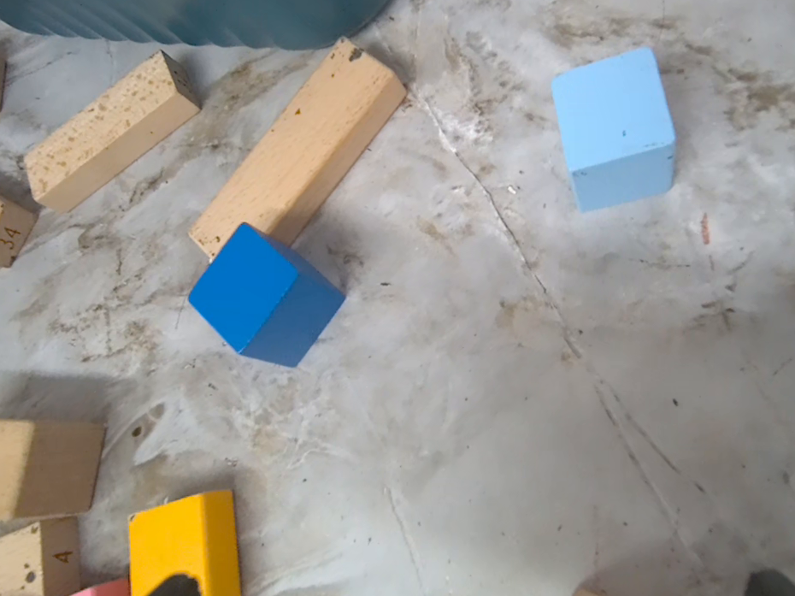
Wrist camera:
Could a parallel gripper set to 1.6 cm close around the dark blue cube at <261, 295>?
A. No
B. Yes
A.
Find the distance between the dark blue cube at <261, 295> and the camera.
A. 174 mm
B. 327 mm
A.
